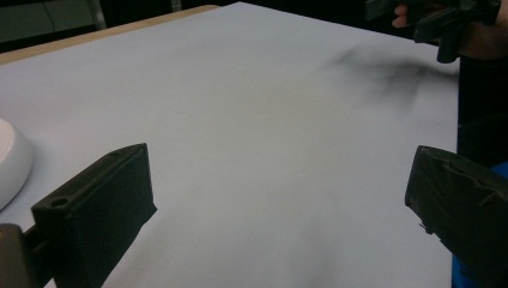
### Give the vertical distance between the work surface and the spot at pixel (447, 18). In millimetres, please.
Around 96 mm

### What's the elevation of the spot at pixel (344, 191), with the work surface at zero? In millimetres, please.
Around 0 mm

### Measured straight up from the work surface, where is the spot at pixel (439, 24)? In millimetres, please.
Around 91 mm

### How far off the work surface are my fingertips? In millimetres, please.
Around 79 mm

